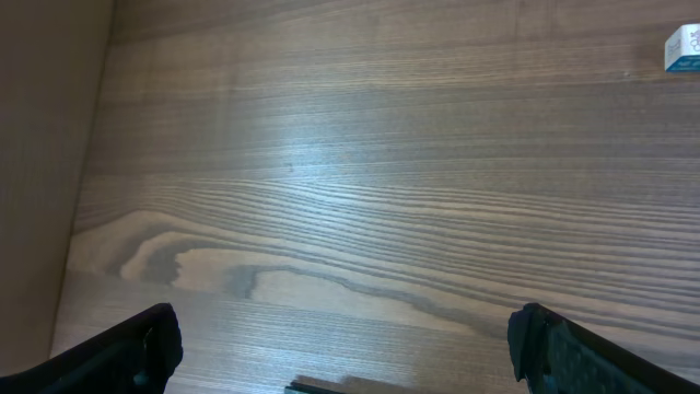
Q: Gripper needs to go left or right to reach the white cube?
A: Right.
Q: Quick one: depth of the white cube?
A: 320mm.
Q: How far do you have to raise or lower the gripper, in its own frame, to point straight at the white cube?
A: Up by 58mm.
